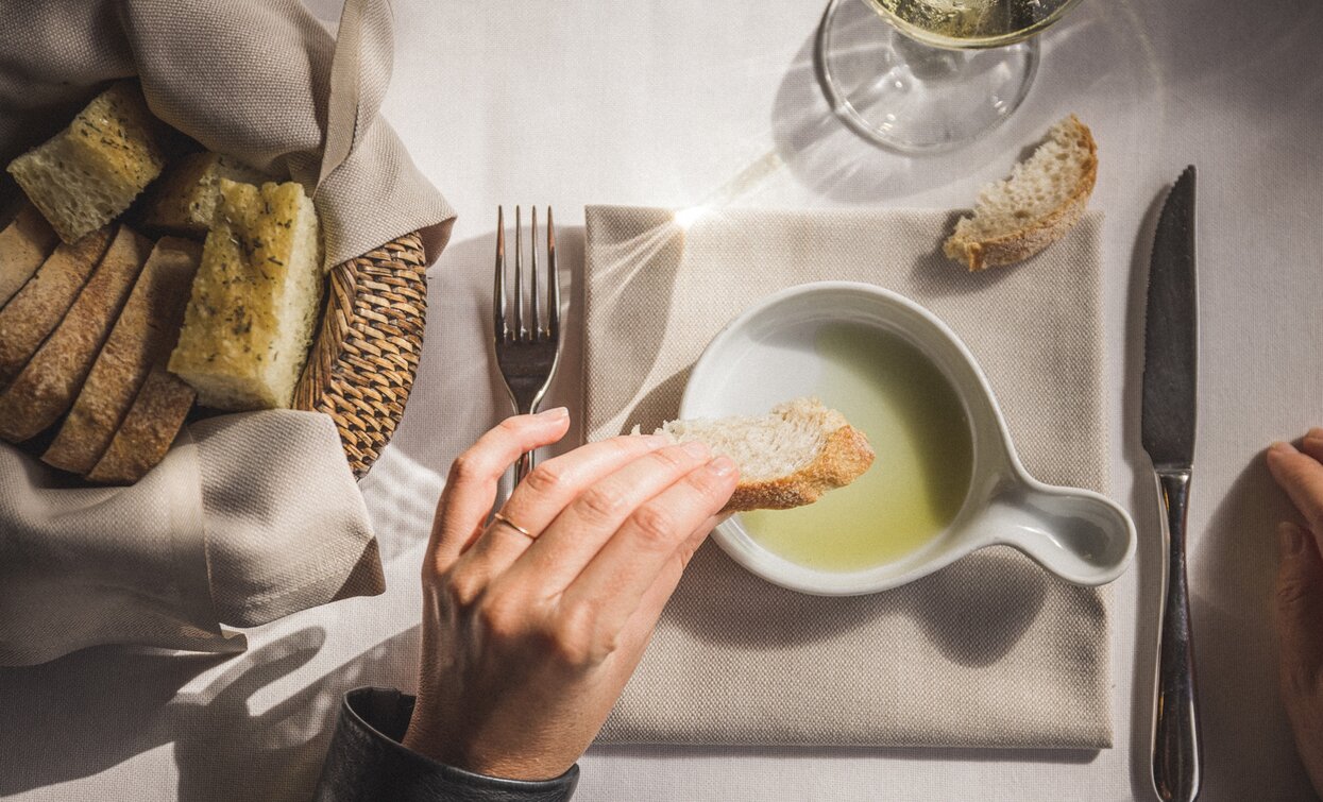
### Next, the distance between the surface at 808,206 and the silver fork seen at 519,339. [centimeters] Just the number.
12

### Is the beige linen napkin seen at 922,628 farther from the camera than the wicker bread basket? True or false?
true

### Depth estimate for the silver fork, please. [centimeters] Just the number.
39

